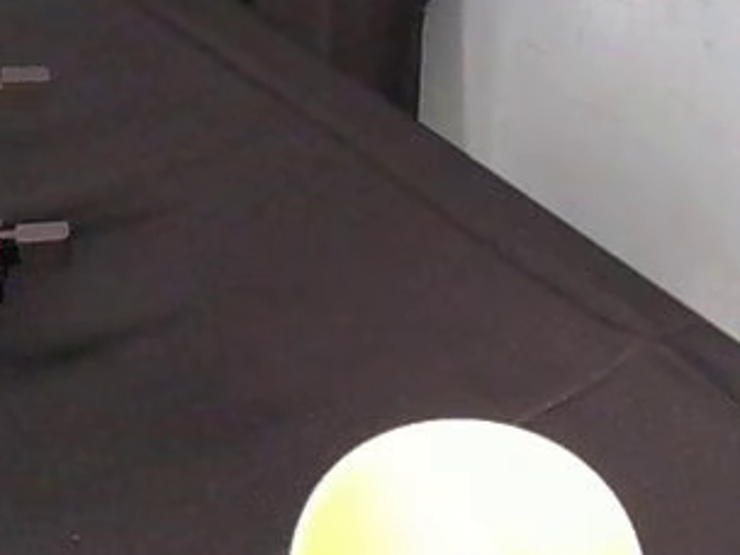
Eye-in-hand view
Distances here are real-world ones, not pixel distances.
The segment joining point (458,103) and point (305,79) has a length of 410 mm.
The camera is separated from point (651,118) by 805 mm.
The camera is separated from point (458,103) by 1033 mm.
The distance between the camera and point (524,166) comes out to 972 mm.
